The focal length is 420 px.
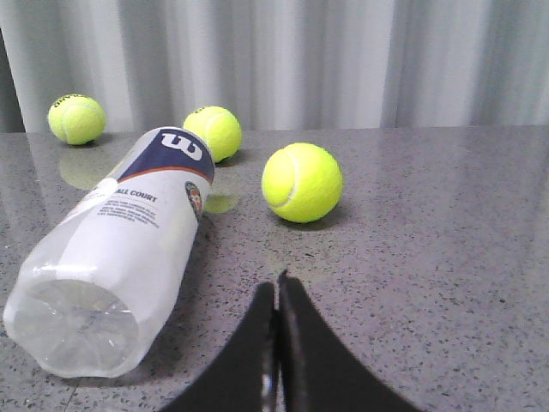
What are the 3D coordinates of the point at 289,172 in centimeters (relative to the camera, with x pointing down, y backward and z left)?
(-1.8, -31.7, -0.9)

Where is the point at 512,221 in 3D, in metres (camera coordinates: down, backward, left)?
(0.019, -0.347, -0.192)

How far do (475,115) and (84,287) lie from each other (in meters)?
0.642

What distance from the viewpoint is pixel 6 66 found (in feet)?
1.951

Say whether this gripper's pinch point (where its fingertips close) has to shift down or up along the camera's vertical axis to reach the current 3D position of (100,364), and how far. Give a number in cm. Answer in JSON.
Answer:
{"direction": "down", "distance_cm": 4.7}

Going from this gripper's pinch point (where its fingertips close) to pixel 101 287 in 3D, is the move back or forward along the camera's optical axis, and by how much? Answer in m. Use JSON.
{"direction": "forward", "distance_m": 0.058}

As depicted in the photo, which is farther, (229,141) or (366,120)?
(366,120)

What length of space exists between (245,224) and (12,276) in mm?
166

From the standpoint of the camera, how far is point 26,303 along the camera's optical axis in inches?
7.07

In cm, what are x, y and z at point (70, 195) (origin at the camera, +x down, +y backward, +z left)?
(-0.2, -41.1, 20.1)

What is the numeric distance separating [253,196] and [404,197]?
142 mm

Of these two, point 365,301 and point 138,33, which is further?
point 138,33

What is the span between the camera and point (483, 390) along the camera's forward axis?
19.0cm

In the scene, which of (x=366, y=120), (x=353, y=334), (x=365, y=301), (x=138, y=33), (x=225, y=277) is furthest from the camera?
(x=366, y=120)

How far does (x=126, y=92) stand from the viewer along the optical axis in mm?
604

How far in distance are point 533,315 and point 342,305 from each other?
0.106 meters

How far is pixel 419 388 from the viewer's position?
192 mm

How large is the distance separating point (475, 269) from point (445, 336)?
7.7cm

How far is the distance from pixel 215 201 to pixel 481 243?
8.88 inches

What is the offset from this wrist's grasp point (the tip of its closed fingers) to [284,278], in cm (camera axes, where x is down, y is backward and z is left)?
(2.1, -15.4, -0.3)

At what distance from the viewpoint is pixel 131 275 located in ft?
0.609

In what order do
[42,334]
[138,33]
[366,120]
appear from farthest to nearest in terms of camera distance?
[366,120] → [138,33] → [42,334]

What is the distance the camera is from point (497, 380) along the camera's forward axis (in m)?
0.196

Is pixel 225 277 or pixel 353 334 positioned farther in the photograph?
pixel 225 277

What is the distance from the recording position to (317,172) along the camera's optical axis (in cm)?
31.8

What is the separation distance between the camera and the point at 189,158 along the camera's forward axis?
0.288 metres

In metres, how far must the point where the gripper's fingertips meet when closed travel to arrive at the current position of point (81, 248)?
0.110
